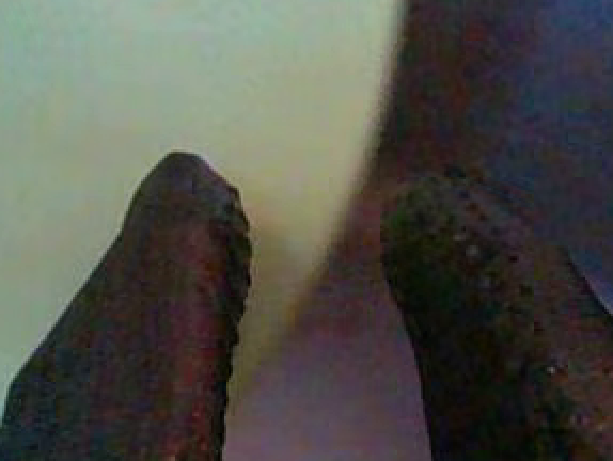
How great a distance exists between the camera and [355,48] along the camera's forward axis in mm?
115

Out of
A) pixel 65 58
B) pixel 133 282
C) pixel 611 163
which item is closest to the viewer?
pixel 133 282

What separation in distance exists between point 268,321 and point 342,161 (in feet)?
0.072

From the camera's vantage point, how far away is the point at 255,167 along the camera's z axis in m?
0.108

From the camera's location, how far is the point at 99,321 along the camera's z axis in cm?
7.1

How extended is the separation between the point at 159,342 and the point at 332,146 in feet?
0.155

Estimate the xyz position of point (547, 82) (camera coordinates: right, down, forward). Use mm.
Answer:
(104, -64, 370)

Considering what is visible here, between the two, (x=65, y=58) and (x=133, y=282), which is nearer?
(x=133, y=282)

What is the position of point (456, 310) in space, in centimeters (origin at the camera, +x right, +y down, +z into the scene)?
(1.4, 0.7, 8.1)

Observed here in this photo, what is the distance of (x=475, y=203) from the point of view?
89 millimetres

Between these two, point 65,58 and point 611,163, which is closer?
point 65,58

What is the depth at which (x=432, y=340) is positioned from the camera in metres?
0.085

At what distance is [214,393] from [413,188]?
0.124 feet

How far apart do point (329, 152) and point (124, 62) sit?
0.032 m

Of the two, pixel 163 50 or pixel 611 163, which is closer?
pixel 163 50

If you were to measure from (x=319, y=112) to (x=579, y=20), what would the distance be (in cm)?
27.7

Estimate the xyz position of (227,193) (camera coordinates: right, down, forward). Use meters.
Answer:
(-0.008, -0.004, 0.091)

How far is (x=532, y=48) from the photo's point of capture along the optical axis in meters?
0.362

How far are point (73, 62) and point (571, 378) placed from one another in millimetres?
79

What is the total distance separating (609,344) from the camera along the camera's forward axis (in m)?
0.071

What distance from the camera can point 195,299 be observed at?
7.3 centimetres

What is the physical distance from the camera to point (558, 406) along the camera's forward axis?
0.067 meters

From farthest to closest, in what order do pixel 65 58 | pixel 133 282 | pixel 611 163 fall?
pixel 611 163
pixel 65 58
pixel 133 282
